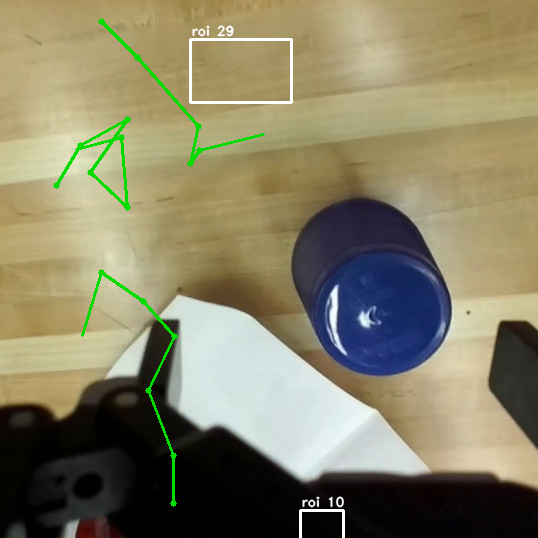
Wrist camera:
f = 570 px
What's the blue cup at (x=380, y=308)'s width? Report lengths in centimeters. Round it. 6 centimeters.
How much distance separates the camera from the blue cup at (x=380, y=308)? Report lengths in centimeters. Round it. 24 centimeters.
